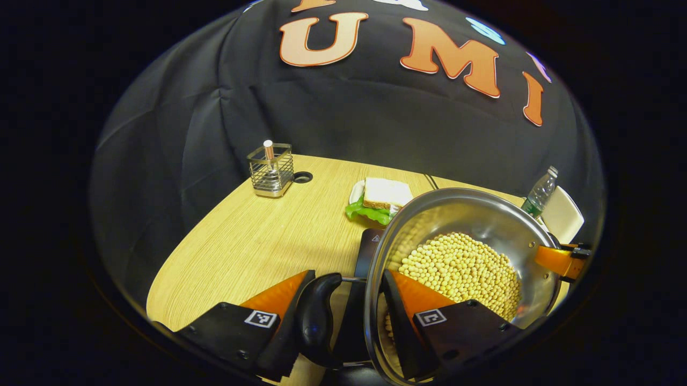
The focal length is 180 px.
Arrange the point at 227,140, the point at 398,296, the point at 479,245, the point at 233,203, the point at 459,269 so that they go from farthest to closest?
the point at 227,140
the point at 233,203
the point at 479,245
the point at 459,269
the point at 398,296

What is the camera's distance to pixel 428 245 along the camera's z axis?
18.4cm

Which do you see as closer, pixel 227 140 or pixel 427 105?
pixel 427 105

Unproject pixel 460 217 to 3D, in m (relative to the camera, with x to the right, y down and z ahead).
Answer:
(0.166, 0.038, 0.197)

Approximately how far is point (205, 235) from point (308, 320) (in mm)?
318

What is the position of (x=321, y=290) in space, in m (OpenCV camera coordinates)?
(-0.016, 0.079, 0.103)

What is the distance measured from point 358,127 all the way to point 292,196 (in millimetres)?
316

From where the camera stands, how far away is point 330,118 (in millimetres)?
499

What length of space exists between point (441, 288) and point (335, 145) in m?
0.549

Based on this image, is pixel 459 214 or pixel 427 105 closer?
pixel 459 214

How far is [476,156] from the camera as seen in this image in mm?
435

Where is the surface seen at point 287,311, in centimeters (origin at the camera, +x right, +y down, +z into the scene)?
(-3.2, 7.6, 7.1)

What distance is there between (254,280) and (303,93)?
0.579 meters

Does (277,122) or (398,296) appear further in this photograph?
(277,122)

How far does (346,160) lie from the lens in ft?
1.987

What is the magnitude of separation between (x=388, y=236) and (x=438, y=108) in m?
0.477

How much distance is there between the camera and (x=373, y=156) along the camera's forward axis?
56.1 cm

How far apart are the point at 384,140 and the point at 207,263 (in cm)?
58.1

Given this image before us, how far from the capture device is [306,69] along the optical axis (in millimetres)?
386

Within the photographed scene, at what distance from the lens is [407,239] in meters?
0.179

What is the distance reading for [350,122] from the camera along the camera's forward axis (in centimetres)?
49.2

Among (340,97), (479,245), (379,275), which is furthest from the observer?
(340,97)

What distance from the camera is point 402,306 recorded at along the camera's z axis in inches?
2.89
